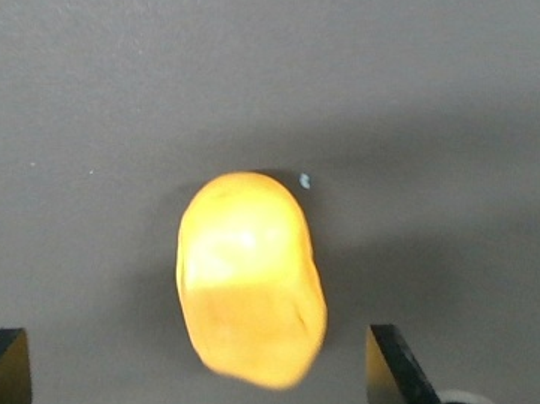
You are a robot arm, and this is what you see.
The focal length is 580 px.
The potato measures 2.2 in across.
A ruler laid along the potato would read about 3.5 in.
